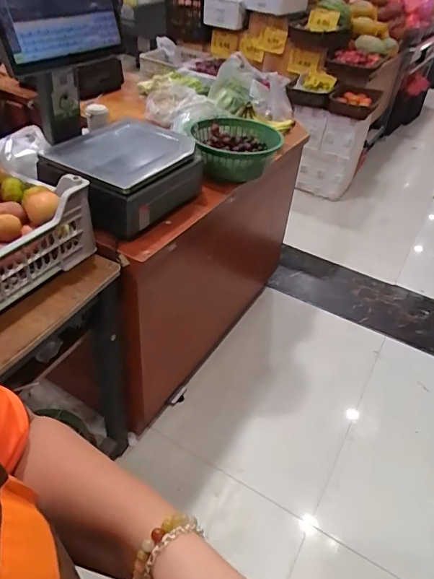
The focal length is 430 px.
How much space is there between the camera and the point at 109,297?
1.065 m

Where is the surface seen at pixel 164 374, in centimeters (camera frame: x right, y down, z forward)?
(-19.3, 31.3, 159.5)

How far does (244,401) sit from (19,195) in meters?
1.236

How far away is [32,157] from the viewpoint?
1.037m

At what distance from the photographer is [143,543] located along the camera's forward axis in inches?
11.58

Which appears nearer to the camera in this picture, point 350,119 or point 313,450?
point 313,450

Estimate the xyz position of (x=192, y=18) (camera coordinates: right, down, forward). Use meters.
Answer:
(-0.127, -1.385, 2.207)

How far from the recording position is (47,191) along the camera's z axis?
906mm

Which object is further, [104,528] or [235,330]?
[235,330]

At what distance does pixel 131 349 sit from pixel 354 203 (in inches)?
79.03

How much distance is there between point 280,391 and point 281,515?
0.522 m

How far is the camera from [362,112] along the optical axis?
259.7 centimetres

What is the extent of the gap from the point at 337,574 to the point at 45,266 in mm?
1231

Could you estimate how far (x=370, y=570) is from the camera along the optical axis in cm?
129.5

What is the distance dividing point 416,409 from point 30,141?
1.601m

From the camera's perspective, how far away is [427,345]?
2007 millimetres

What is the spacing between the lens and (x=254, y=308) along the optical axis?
83.12 inches

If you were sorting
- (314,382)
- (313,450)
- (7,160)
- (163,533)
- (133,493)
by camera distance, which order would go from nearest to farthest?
1. (163,533)
2. (133,493)
3. (7,160)
4. (313,450)
5. (314,382)

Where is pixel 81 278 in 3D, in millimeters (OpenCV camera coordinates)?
(-296, -24, 946)

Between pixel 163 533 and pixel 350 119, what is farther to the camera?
pixel 350 119

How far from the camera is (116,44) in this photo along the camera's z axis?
1054 mm

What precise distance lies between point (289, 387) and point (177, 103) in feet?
3.934

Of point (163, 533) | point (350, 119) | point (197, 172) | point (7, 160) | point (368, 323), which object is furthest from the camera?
point (350, 119)
